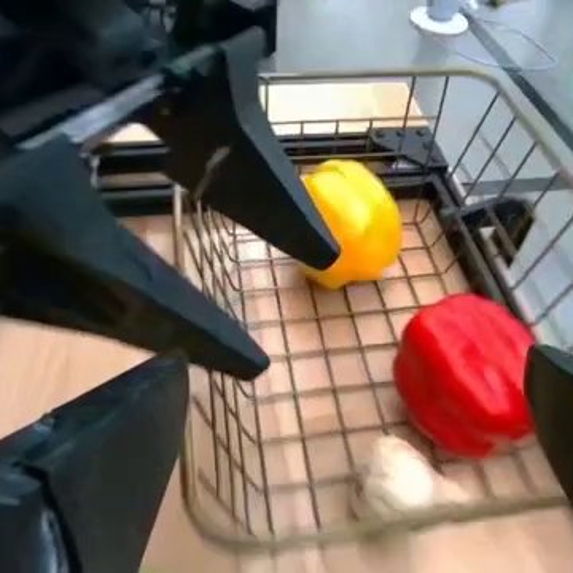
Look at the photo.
How far would the fingers have to move in a straight line to touch the red pepper at pixel (x=465, y=374)? Answer in a sentence.

Right now, the red pepper at pixel (x=465, y=374) is 18.3 centimeters from the gripper tips.

